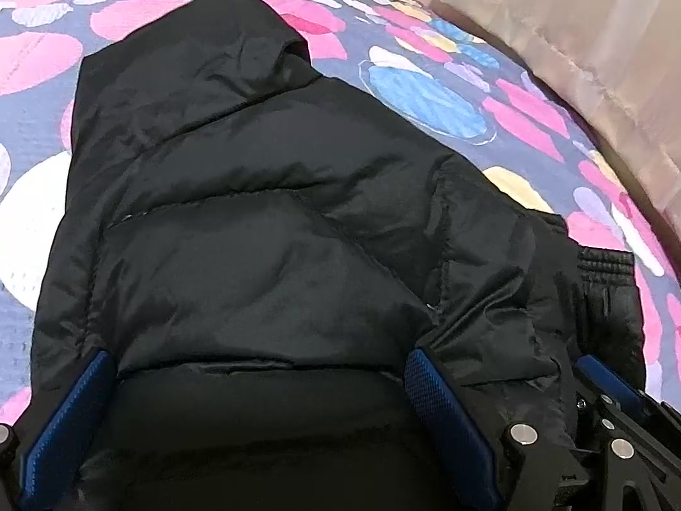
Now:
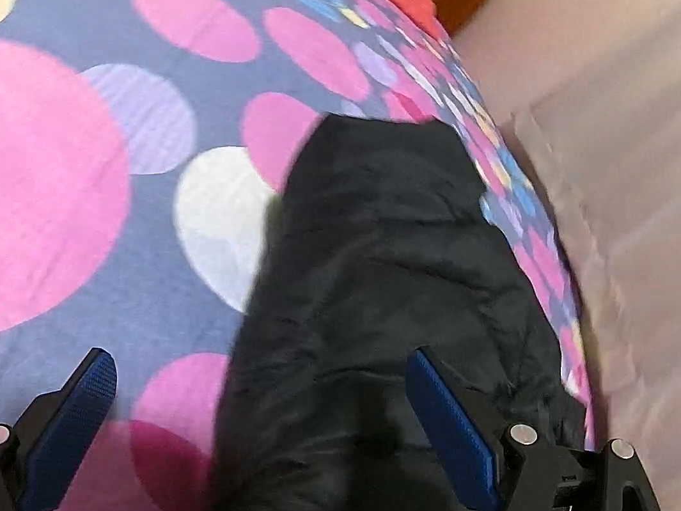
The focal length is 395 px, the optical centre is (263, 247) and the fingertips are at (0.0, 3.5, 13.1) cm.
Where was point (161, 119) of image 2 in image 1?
out of view
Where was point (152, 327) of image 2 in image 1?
out of view
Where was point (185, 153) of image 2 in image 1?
[1, 189]
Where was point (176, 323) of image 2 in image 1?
[0, 361]
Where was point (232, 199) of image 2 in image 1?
[52, 209]
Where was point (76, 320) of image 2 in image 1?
out of view
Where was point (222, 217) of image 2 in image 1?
[40, 232]
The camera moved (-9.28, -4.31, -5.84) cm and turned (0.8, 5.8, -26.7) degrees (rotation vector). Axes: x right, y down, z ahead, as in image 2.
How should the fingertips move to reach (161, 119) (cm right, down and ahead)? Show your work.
In image 1: out of view, so can't triangulate
Depth by eye ≈ 23.3 cm
Right of the camera ≈ -6.4 cm
Down from the camera ≈ -8.1 cm
Offset = (right, down, depth) - fingertips = (-6.4, -8.1, 23.3) - (0.0, 3.5, 13.1) = (-6.4, -11.6, 10.2) cm
Between the fingers? no
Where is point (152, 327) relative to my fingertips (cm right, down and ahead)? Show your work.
In image 1: out of view, so can't triangulate
Depth by eye ≈ 17.2 cm
Right of the camera ≈ -5.0 cm
Down from the camera ≈ 3.6 cm
Offset = (right, down, depth) - fingertips = (-5.0, 3.6, 17.2) - (0.0, 3.5, 13.1) = (-5.0, 0.1, 4.1) cm
Between the fingers? no
